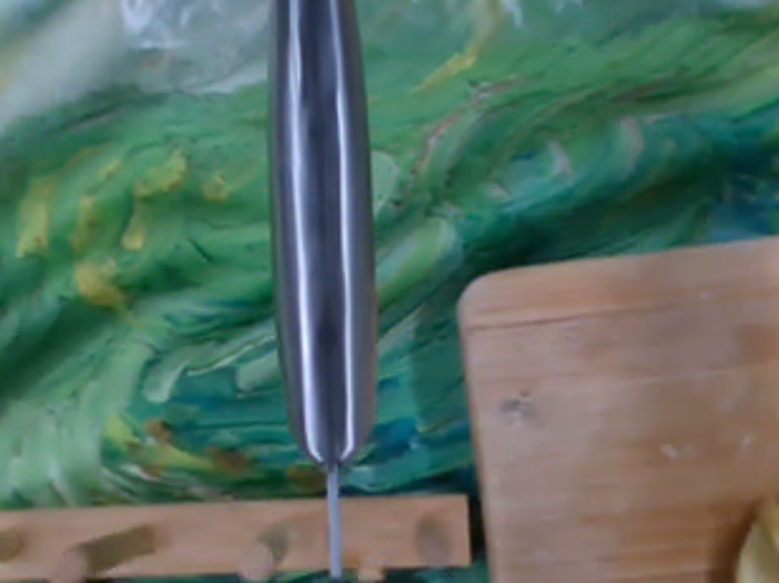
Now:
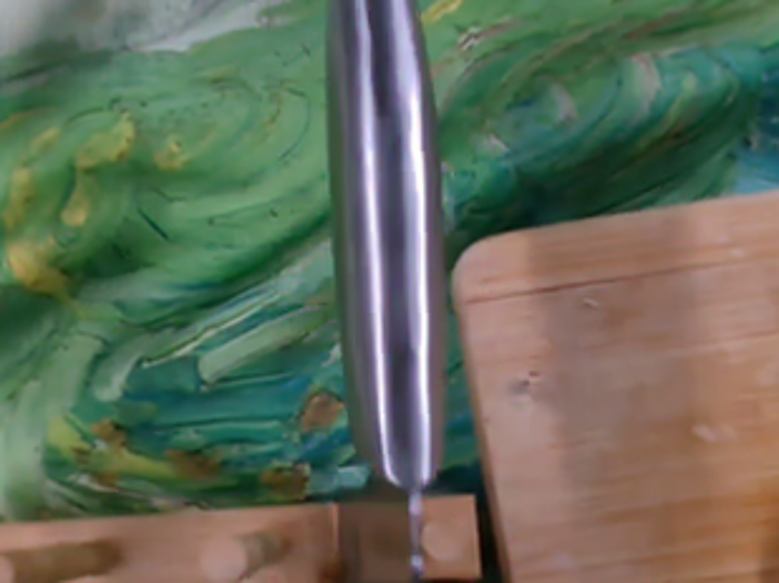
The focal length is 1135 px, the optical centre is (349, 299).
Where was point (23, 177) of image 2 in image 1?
[89, 204]
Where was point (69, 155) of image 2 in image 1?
[128, 184]
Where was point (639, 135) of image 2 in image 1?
[624, 188]
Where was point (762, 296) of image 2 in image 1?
[723, 335]
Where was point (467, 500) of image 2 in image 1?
[460, 500]
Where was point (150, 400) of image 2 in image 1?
[193, 403]
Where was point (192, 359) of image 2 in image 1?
[231, 370]
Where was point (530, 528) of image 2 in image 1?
[514, 527]
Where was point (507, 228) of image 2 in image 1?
[505, 265]
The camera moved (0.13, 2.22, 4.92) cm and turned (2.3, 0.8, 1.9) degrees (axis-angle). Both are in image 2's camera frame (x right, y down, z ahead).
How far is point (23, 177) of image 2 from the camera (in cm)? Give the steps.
Same point in image 1: (89, 204)
Lens distortion: small
Corrected for the turn = (89, 204) rotated by (-2.3, -0.8, -1.9) degrees = (71, 258)
Shift in y = 258 − 177 = 81 px
Pixels from centre = 258 − 299 = -41 px
Depth = (focal length × move down − pixels from centre × move ahead) ÷ shift = (1135 × 2.22 − (-41) × 4.92) ÷ 81 = (2519.7 − (-201.72)) ÷ 81 = 2721.42 ÷ 81 = 33.6 cm
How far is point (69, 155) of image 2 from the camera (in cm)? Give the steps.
Same point in image 1: (128, 184)
Lens distortion: small
Corrected for the turn = (128, 184) rotated by (-2.3, -0.8, -1.9) degrees = (109, 237)
Shift in y = 237 − 155 = 82 px
Pixels from centre = 237 − 299 = -62 px
Depth = (focal length × move down − pixels from centre × move ahead) ÷ shift = (1135 × 2.22 − (-62) × 4.92) ÷ 82 = (2519.7 − (-305.04)) ÷ 82 = 2824.74 ÷ 82 = 34.4 cm
